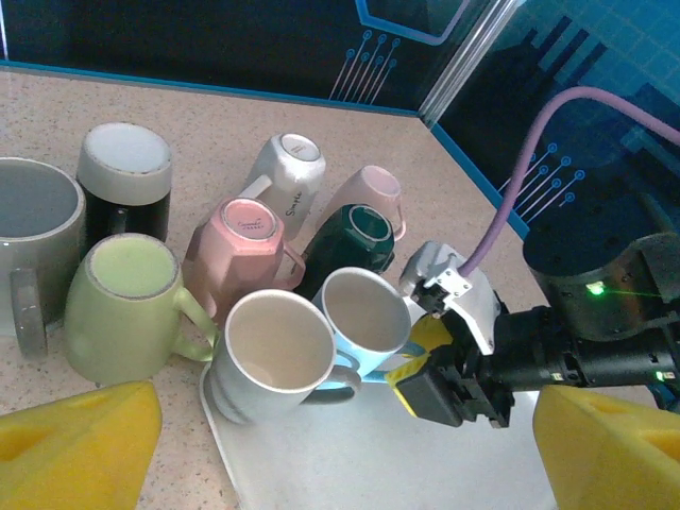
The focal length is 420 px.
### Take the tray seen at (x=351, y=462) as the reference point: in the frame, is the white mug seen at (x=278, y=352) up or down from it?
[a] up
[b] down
a

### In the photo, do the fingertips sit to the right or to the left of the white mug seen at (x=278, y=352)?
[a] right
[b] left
a

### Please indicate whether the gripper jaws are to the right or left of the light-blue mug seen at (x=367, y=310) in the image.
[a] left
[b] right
a

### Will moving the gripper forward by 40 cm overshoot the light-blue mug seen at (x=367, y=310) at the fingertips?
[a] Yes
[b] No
a

